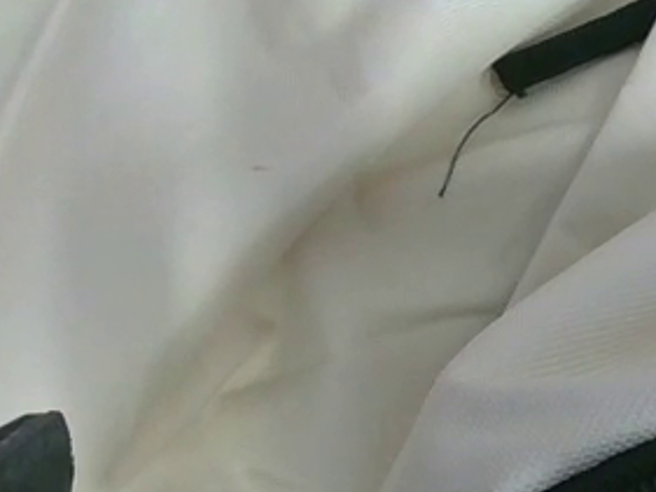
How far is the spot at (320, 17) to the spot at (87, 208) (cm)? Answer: 7.4
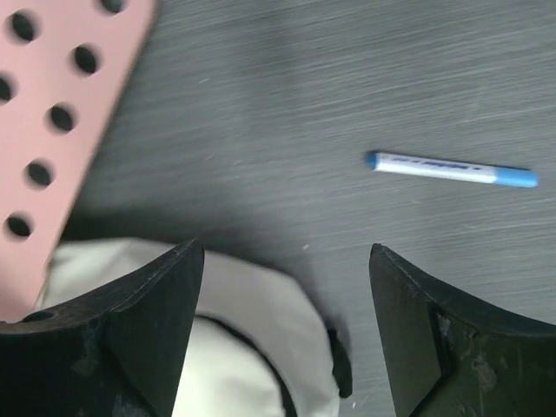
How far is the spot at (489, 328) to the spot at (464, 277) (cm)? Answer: 27.6
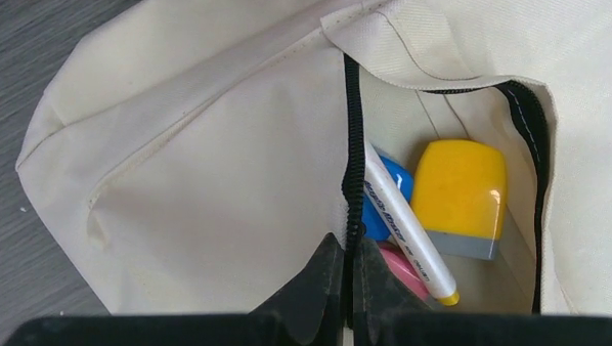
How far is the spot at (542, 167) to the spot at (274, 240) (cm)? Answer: 12.1
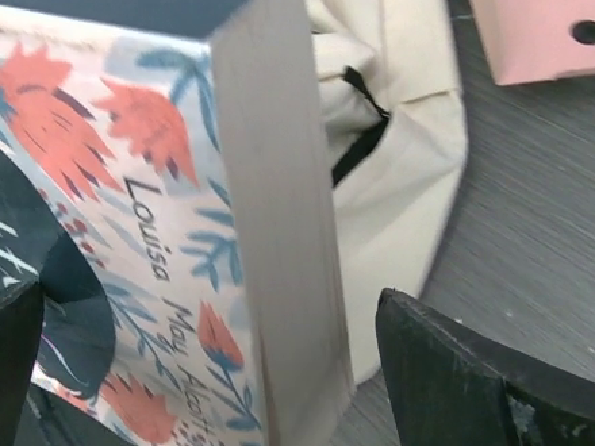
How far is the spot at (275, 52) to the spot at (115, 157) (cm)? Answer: 2.9
